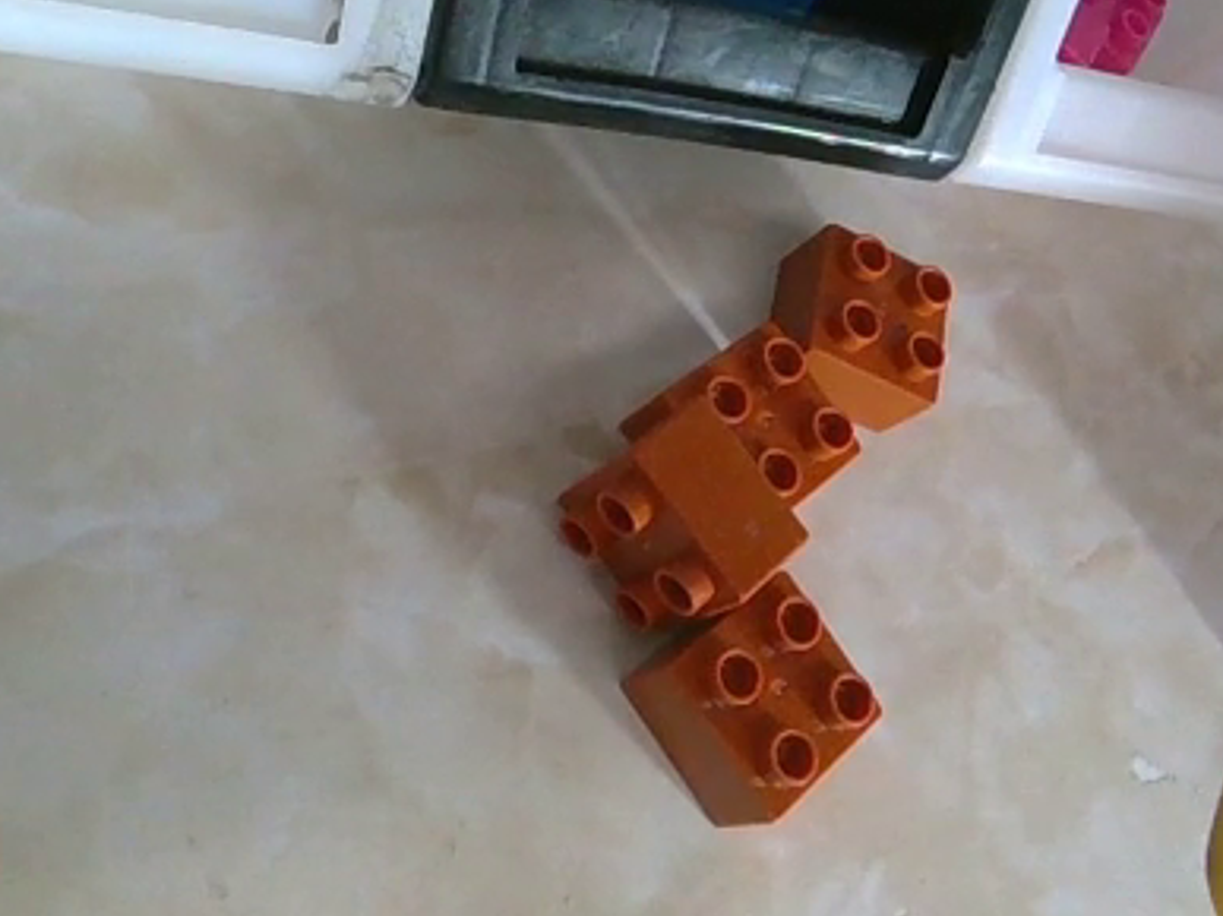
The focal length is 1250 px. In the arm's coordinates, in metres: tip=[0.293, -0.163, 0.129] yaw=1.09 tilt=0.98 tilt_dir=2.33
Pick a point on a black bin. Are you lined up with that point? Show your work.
Black bin: at (684, 90)
Where the gripper would land if lowered vertically: (256, 875)
Gap right in the picture ≈ 0.055 m
Gap up in the picture ≈ 0.138 m
Picture right, in the arm's axes = (cos(yaw), sin(yaw)) = (cos(1.09), sin(1.09)) = (0.462, 0.887)
Picture up, in the arm's axes = (-sin(yaw), cos(yaw)) = (-0.887, 0.462)
Move = gap right · picture right + gap up · picture up = 0.055 · (0.462, 0.887) + 0.138 · (-0.887, 0.462) = (-0.097, 0.113) m
Goal = tip + move = (0.293, -0.163) + (-0.097, 0.113) = (0.196, -0.050) m
Length of the move = √((-0.097)² + 0.113²) = 0.149 m
Lined up (within 0.02 m)? 0.149 ≥ 0.02, so no
